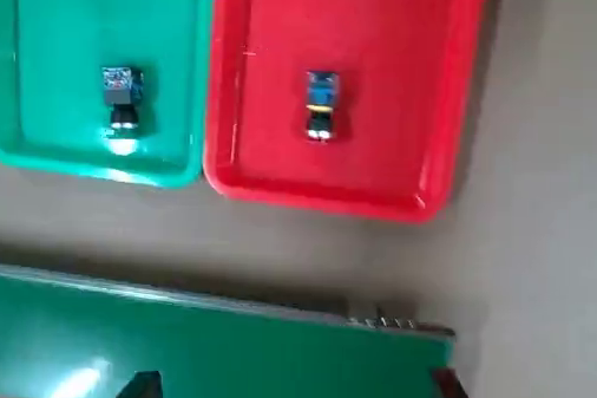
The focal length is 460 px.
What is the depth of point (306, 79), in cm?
49.3
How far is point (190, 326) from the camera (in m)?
0.494
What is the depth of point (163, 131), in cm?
52.2
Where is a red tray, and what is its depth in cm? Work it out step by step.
Position in the image: (368, 4)
Edges: (212, 58), (470, 75)
Apparent size = sqrt((470 - 212)**2 + (75 - 58)**2) = 259 px
Physical size ~ 26.1 cm
Depth = focal length * physical size / apparent size = 460 * 26.1 / 259 = 46.4 cm
